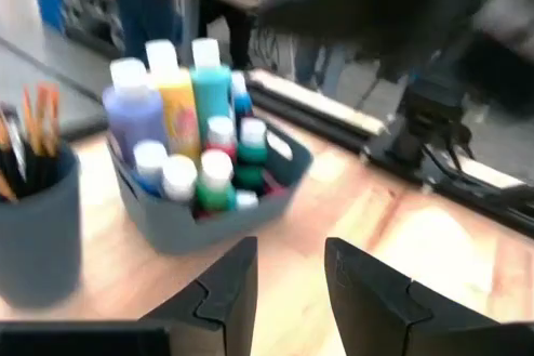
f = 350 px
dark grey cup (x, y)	(x=15, y=218)
